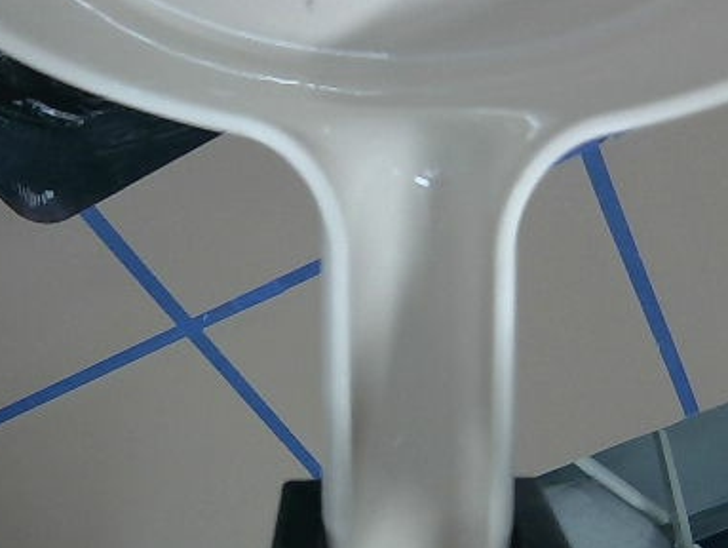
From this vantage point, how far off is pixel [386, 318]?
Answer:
Roughly 15.2cm
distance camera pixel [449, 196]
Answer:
Roughly 15.7cm
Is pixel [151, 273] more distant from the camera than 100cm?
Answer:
No
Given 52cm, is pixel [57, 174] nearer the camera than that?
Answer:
Yes
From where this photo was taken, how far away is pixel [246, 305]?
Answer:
Roughly 49.7cm
